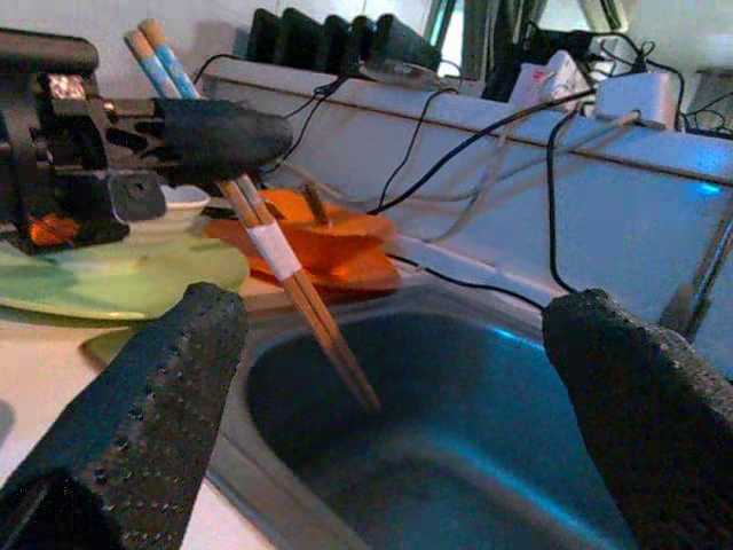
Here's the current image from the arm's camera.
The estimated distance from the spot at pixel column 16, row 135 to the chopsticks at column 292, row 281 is 13.7 centimeters.
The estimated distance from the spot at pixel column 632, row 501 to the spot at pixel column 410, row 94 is 61.6 centimeters.
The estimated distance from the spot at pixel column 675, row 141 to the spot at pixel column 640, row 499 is 49.1 centimeters.
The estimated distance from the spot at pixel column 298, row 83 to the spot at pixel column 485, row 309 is 50.4 centimeters.
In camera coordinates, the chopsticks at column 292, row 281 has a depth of 24.9 centimeters.
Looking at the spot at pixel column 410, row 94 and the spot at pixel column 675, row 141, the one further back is the spot at pixel column 410, row 94.
